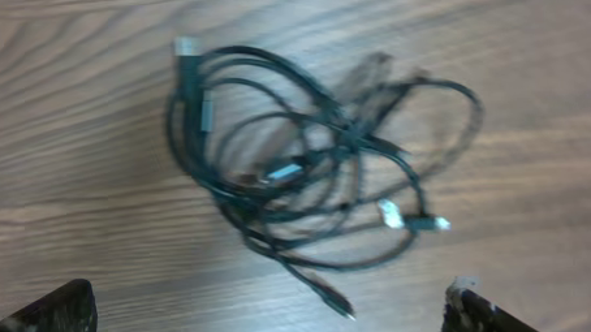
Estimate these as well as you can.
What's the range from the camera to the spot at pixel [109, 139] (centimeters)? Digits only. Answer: 28.8
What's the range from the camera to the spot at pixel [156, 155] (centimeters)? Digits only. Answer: 29.4
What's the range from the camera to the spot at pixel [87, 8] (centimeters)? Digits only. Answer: 27.4
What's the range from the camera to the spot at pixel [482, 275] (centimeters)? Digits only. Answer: 34.6
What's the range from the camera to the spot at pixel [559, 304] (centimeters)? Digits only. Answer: 36.0
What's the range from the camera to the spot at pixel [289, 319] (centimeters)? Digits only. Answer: 32.6
